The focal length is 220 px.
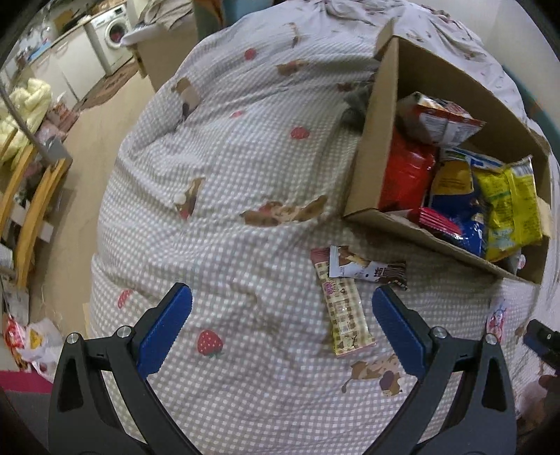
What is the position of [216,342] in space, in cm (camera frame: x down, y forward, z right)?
(10.1, 15.9, -5.6)

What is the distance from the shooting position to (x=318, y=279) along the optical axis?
0.18 metres

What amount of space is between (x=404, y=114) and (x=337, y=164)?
3.87 inches

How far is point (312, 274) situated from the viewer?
0.594 feet

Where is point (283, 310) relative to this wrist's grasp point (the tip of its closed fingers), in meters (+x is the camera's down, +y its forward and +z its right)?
(0.036, 0.038, 0.002)

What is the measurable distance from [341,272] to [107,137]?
1.64 metres

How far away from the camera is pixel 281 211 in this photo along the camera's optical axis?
21.3 cm

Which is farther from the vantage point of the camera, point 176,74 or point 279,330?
point 176,74

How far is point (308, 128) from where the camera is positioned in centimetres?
25.2

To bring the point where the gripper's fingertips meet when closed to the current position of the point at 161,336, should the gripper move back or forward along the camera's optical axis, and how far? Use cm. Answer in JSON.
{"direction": "back", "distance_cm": 6.1}

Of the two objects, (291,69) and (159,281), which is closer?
(159,281)

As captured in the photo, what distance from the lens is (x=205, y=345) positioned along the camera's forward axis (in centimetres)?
15.7

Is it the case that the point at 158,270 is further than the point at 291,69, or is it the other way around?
the point at 291,69

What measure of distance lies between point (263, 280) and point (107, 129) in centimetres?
168.6

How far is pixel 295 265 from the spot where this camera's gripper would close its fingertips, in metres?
0.05

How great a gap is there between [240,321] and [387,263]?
5.78 inches

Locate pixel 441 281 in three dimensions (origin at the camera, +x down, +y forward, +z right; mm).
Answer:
(63, 184, 178)

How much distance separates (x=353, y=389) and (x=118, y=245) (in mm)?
275

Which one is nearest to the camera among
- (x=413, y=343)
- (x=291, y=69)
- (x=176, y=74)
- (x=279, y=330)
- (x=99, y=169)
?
(x=413, y=343)

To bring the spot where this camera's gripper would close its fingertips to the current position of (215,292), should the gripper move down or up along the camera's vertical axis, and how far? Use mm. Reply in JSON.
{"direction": "down", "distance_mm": 24}

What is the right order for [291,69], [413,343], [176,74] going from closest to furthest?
[413,343] < [176,74] < [291,69]

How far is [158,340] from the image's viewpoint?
67 millimetres

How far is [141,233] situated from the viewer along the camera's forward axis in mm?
192

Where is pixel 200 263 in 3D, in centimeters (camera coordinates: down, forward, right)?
(3.3, 17.3, -6.9)

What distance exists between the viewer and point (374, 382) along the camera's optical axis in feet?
0.48

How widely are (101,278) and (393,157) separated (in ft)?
1.07

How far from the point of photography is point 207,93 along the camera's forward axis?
0.884ft
